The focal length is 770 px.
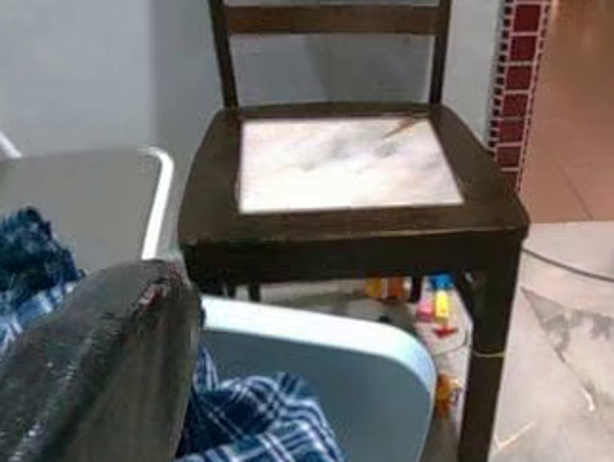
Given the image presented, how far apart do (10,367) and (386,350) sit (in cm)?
36.1

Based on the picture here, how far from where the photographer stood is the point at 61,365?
7.1 centimetres

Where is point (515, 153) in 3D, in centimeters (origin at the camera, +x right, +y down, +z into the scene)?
(37.3, -13.8, 137.1)

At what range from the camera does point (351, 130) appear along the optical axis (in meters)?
1.137

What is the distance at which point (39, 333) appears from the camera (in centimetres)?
7.7

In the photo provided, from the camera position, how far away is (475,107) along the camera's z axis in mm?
1337

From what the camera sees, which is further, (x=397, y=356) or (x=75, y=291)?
(x=397, y=356)

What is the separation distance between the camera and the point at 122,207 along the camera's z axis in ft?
3.234

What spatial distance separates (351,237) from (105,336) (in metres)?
0.820

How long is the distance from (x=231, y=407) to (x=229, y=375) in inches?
4.79

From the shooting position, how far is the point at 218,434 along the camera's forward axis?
12.52 inches

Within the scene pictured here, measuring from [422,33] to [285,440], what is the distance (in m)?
0.976

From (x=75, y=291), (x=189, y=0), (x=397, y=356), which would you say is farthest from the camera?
(x=189, y=0)

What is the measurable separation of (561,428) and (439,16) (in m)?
0.670

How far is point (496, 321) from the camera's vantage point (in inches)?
38.43

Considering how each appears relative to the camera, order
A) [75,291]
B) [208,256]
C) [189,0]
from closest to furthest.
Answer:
[75,291], [208,256], [189,0]

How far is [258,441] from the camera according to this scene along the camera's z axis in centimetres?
30.2

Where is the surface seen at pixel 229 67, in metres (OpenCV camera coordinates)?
(-0.110, -0.238, 1.193)

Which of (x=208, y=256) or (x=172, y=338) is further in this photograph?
(x=208, y=256)

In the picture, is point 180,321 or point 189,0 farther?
point 189,0

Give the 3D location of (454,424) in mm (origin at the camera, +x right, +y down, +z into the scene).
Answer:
(235, 309, 1210)

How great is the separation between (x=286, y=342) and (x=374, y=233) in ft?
1.578

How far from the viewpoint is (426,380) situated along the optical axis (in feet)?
1.387
